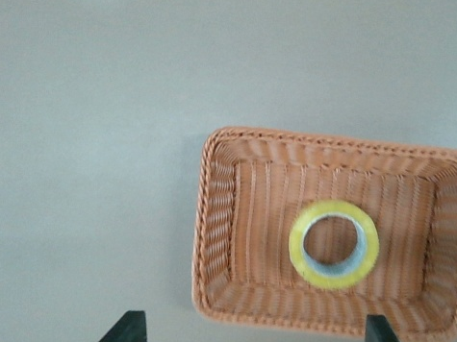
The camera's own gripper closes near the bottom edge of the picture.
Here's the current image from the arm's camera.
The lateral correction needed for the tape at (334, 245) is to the right.
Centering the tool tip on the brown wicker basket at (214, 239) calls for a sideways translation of 7.7 cm left.
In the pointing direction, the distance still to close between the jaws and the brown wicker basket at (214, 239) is 32.3 cm.
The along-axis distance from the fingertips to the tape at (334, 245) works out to 35.3 cm.
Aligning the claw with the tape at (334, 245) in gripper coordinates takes 8.5 cm right and 4.0 cm down.
